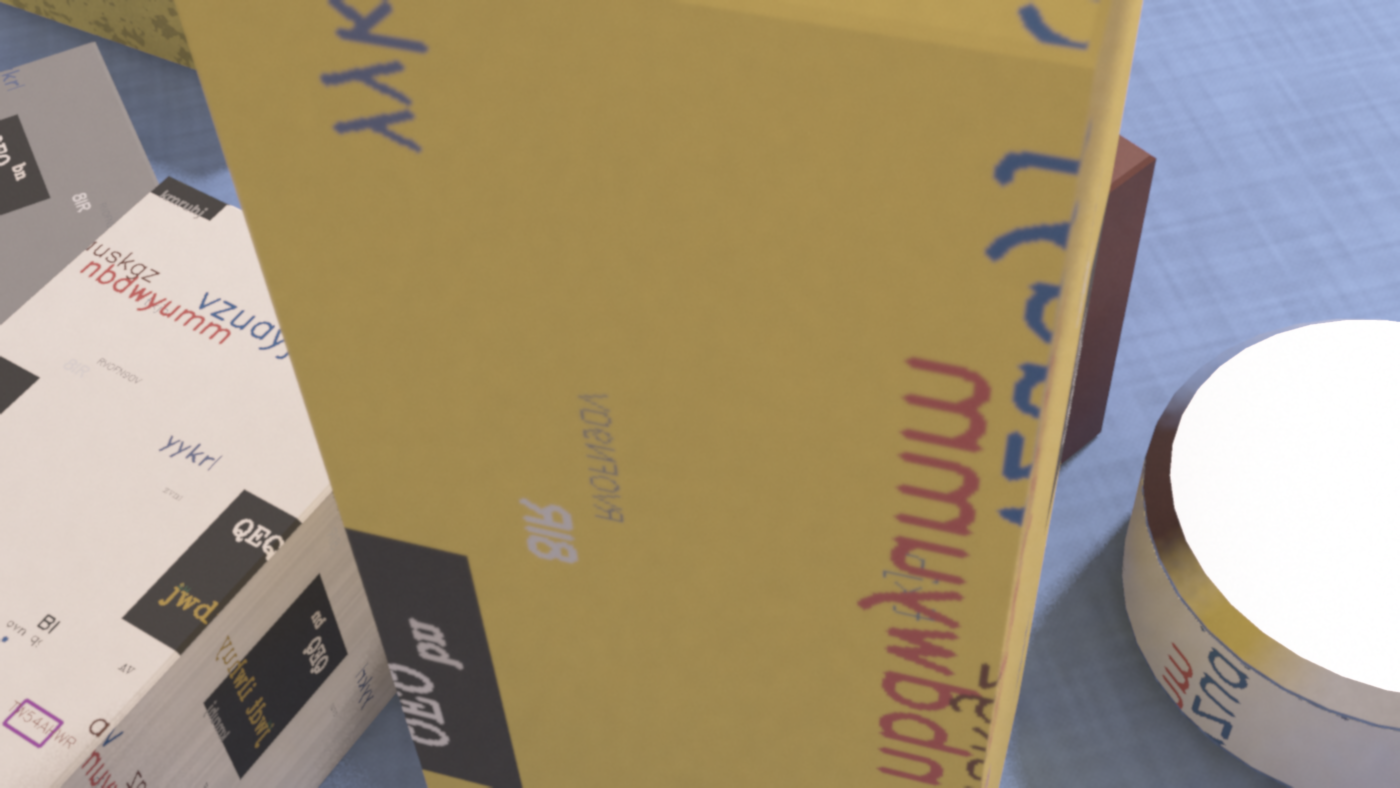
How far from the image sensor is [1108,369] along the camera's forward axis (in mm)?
350

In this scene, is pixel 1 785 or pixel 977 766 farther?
pixel 1 785

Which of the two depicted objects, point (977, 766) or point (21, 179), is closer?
point (977, 766)

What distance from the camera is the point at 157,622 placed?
0.275m

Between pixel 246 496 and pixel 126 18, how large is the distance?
19.6cm

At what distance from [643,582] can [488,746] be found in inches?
2.05

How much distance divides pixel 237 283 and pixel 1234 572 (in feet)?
0.561

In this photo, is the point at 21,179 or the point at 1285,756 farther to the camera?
the point at 21,179

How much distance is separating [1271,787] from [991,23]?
0.732 feet

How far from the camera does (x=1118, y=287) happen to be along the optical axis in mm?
331

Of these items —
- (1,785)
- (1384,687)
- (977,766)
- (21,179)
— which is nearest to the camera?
(977,766)

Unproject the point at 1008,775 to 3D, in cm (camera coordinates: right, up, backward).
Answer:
(5.3, -6.5, -32.2)

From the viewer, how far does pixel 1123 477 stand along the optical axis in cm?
36.1

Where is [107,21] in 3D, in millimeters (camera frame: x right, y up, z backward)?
(-140, 88, -447)

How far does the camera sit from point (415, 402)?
18.3cm

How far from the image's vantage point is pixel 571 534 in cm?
19.3

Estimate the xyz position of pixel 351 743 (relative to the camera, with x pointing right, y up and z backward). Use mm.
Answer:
(-61, -61, -329)

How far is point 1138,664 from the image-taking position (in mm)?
335

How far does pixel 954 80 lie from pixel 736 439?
1.97 inches

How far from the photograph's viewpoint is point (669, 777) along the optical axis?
9.03 inches

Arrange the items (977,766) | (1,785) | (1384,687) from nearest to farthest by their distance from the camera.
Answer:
(977,766)
(1,785)
(1384,687)

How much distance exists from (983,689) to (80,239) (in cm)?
24.3

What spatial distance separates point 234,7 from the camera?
14.8cm
